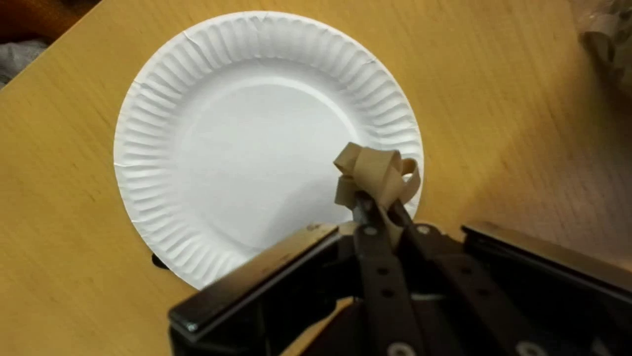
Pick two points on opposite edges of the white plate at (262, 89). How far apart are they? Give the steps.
Physical size ≈ 21.1 cm
Edge pixels: (120, 192), (386, 69)
Apparent size = √((386 − 120)² + (192 − 69)²) = 293 px
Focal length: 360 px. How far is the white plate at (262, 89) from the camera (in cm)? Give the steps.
Distance = focal length × physical size ÷ apparent size = 360 × 21.1 ÷ 293 = 25.9 cm
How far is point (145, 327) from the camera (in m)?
0.331
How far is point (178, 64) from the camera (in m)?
0.244
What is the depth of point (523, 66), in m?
0.246
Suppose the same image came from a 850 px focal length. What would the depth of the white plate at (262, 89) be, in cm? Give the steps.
Distance = focal length × physical size ÷ apparent size = 850 × 21.1 ÷ 293 = 61.2 cm
